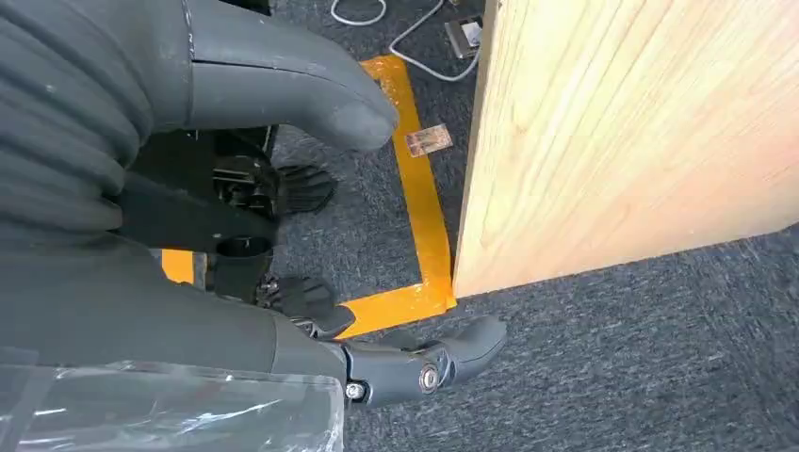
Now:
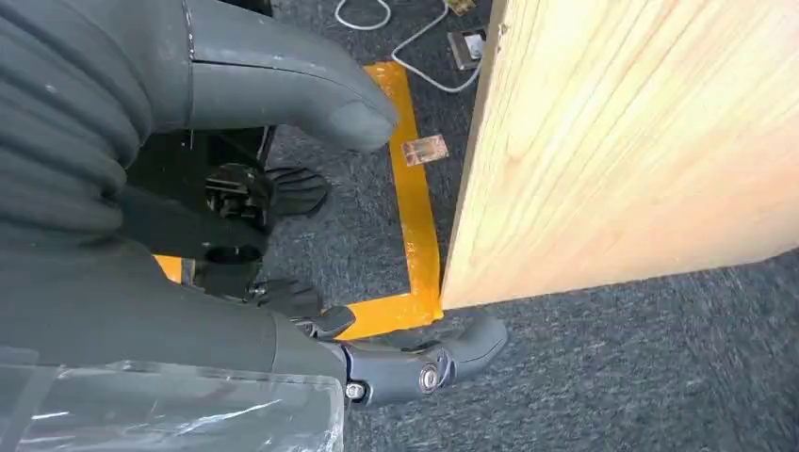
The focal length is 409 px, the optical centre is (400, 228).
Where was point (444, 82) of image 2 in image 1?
[443, 71]
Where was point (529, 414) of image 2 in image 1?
[548, 398]
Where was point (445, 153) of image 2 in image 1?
[448, 142]
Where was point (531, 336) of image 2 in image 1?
[546, 320]
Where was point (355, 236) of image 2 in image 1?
[364, 230]
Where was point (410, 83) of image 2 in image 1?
[409, 75]
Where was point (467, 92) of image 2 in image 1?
[467, 81]
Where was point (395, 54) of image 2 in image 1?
[393, 47]
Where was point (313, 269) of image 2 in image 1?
[323, 265]
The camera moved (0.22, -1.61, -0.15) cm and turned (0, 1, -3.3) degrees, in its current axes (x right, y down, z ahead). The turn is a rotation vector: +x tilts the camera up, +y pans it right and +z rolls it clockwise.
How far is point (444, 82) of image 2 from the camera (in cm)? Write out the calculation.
Match in image 1: (443, 71)
Lens distortion: small
With the camera's turn undone = (443, 71) rotated by (0, -1, 3.3) degrees = (445, 74)
Disparity in y = 74 − 82 = -8 px, too small to triangulate
Depth ≈ 95.1 cm
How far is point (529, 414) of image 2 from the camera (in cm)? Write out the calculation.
Match in image 1: (548, 398)
Lens distortion: small
With the camera's turn undone = (548, 398) rotated by (0, -1, 3.3) degrees = (530, 405)
Disparity in y = 405 − 414 = -9 px, too small to triangulate
Depth ≈ 68.9 cm
